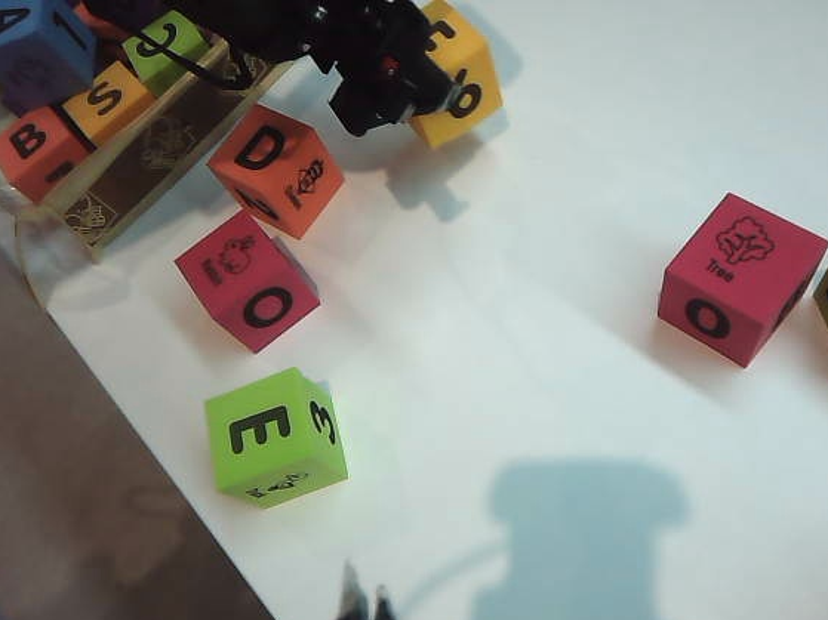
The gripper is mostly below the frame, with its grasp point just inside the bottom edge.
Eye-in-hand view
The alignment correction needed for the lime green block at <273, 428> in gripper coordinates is 7.3 cm left and 12.2 cm down.
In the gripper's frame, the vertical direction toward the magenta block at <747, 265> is down.
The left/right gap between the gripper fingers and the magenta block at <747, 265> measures 14.6 cm right.
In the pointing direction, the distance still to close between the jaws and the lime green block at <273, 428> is 19.8 cm.
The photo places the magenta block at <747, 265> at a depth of 30.4 cm.
